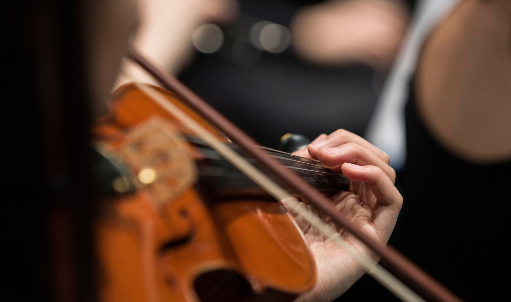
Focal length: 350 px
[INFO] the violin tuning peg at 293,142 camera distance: 253 millimetres
